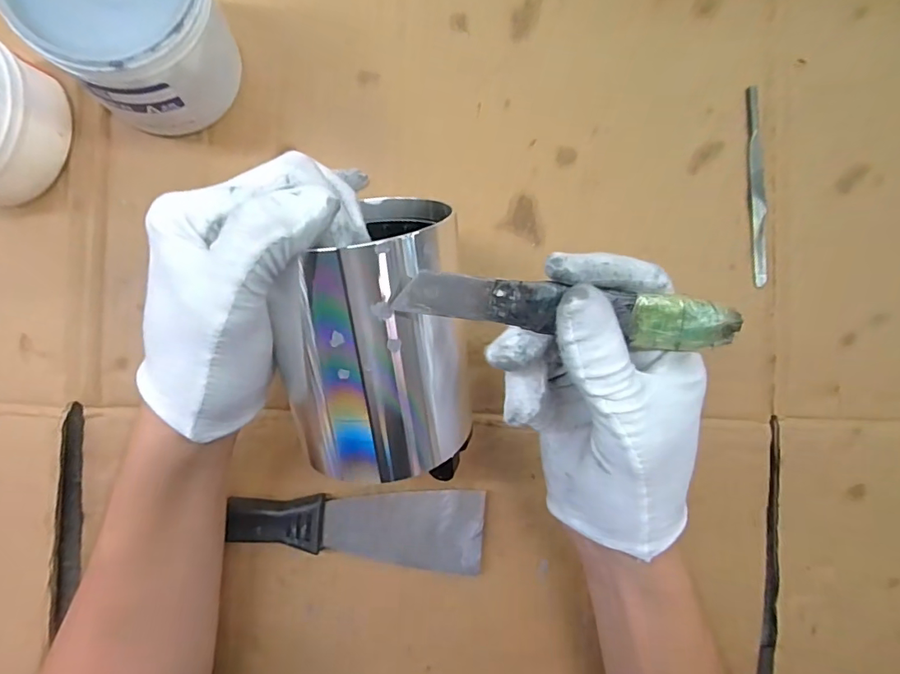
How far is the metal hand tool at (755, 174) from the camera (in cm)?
30.9
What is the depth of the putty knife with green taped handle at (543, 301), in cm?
19.3
